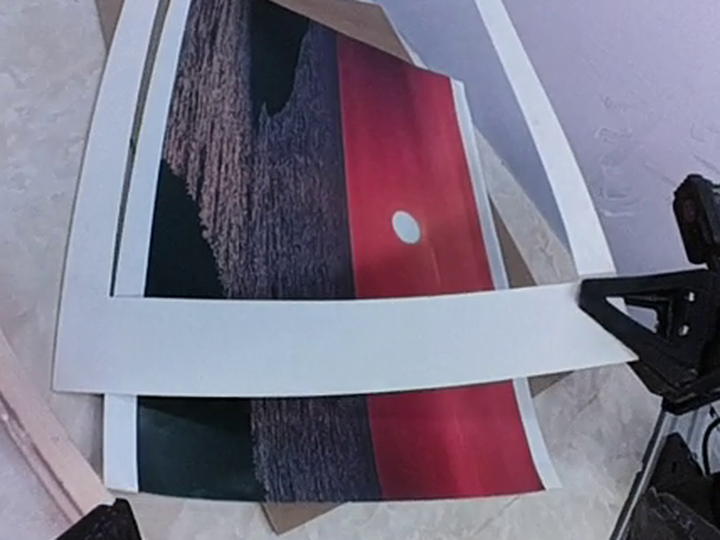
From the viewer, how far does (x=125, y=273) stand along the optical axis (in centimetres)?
29.1

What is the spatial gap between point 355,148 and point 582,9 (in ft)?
0.952

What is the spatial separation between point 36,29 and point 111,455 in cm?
27.0

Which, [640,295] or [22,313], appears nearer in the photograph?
[22,313]

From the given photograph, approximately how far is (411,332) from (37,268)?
193 millimetres

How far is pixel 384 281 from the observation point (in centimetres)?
39.5

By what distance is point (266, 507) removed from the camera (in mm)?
279

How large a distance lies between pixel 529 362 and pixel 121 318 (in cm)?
20.7

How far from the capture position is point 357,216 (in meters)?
0.409

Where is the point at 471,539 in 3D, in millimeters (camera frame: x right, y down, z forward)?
(69, 168, 341)

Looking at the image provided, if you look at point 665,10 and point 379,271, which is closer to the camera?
point 379,271

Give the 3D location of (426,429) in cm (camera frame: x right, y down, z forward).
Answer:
(4.0, 9.8, 35.5)

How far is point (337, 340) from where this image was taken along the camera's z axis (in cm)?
29.3

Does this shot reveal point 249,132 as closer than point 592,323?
No

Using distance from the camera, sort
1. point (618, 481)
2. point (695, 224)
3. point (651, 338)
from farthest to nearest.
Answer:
point (618, 481)
point (695, 224)
point (651, 338)

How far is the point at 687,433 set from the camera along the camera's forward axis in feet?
1.746

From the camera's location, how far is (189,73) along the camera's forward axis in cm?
38.0

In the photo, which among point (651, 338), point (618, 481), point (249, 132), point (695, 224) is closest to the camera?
point (651, 338)

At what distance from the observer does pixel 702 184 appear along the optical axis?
332mm

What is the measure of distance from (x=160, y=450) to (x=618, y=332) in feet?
0.790

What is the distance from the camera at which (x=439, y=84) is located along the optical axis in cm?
55.5

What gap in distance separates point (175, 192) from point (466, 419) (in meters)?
0.231

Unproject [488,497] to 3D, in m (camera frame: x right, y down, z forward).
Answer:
(0.082, 0.147, 0.359)
